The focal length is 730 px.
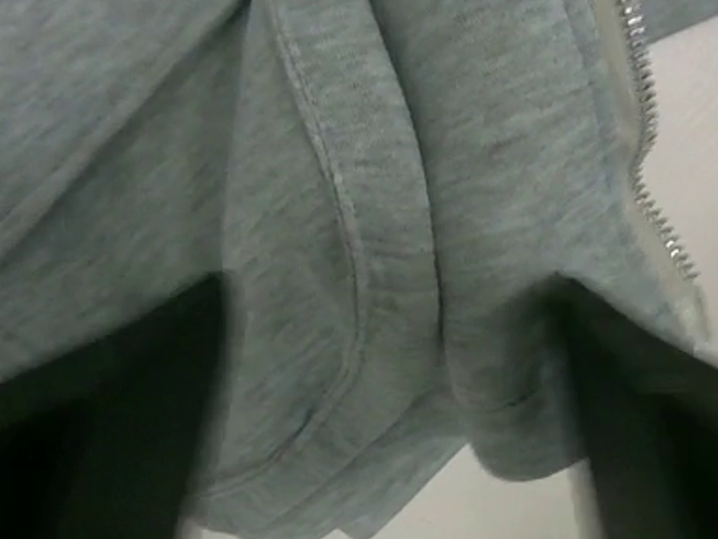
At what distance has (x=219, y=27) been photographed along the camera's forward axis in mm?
183

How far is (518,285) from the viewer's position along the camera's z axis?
0.472 feet

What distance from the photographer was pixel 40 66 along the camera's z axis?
0.588 ft

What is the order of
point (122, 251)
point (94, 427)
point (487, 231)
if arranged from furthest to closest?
point (122, 251), point (487, 231), point (94, 427)

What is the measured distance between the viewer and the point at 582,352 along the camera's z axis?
0.376 feet

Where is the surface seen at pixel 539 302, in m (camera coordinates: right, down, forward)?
(0.036, 0.006, 0.145)

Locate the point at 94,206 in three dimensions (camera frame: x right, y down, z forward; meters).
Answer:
(-0.069, -0.017, 0.198)

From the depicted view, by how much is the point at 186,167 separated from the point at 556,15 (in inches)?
4.41

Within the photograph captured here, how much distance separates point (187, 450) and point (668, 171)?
196 mm

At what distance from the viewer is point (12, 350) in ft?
0.656

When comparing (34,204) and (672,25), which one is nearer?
(34,204)

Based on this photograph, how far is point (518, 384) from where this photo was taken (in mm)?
152

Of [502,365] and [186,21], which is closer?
[502,365]

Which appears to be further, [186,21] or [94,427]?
[186,21]

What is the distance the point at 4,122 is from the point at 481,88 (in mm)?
117

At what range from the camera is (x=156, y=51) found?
0.183 meters

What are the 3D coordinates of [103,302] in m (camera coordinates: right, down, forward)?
(-0.069, 0.008, 0.208)

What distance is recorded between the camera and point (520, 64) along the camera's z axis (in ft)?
0.439

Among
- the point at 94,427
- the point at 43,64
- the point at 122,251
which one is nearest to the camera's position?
the point at 94,427

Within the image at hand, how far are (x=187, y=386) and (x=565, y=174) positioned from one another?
0.255 ft

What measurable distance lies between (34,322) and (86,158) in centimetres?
4.7

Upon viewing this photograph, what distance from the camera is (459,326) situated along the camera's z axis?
153 millimetres

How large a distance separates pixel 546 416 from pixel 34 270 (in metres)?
0.133
